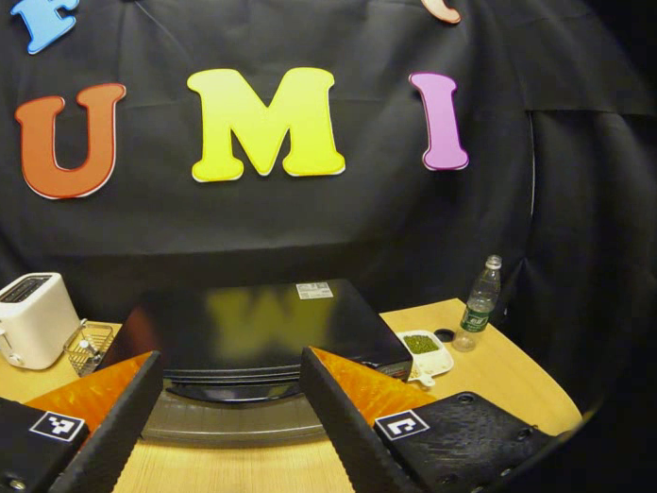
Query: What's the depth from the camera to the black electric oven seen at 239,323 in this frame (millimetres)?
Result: about 329 millimetres
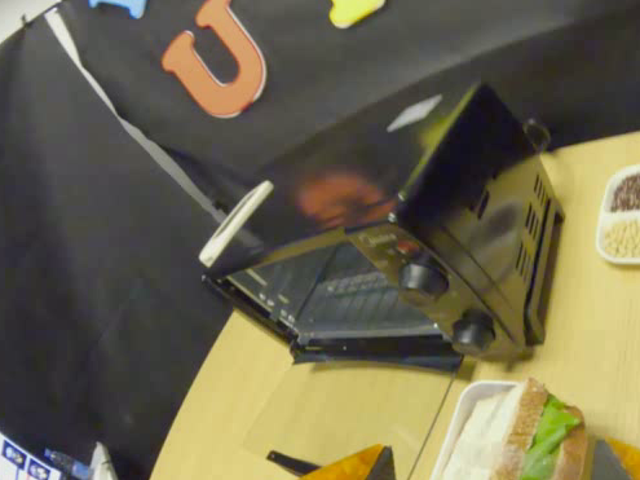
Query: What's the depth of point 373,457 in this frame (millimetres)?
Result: about 128 millimetres
